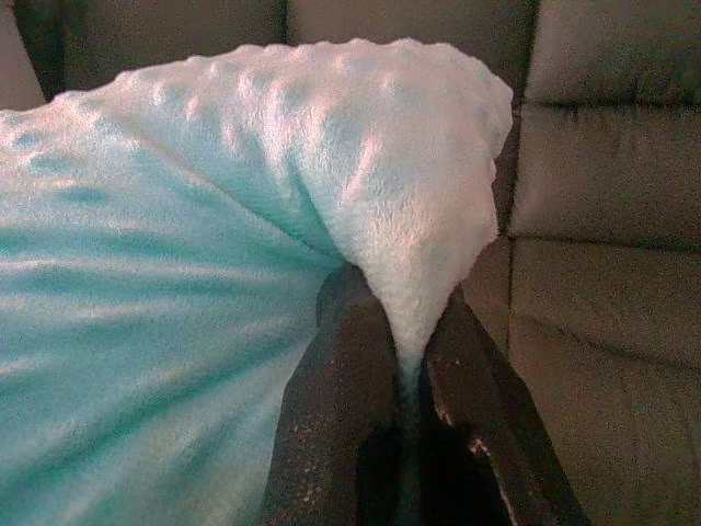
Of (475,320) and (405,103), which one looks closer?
(475,320)

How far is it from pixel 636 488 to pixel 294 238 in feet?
1.818

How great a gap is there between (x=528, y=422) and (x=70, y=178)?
0.112 meters

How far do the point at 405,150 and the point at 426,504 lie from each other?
0.202 ft

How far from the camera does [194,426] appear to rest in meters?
0.080

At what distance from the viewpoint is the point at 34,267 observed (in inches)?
3.55

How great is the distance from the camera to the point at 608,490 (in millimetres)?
484

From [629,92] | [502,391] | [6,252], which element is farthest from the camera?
[629,92]

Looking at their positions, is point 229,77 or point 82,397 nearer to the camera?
point 82,397

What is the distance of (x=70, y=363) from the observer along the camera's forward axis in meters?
0.081

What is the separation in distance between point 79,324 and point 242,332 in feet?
0.103

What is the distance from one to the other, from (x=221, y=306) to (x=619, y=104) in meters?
0.974

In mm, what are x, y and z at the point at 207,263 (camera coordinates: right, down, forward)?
(-33, 1, 101)

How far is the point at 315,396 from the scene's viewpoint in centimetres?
6.3

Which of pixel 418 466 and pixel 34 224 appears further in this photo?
pixel 34 224

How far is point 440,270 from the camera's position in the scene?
7.4 centimetres

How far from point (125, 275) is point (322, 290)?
0.138ft

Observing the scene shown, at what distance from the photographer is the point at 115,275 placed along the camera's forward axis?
0.308 ft

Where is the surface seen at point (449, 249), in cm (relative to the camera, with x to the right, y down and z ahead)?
(1.7, -0.1, 7.6)

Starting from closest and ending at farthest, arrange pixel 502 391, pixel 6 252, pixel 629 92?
pixel 502 391 < pixel 6 252 < pixel 629 92

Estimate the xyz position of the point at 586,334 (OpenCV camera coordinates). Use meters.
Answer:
(0.334, 0.110, 0.629)

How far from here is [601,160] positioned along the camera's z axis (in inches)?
32.97

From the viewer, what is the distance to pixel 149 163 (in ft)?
0.351
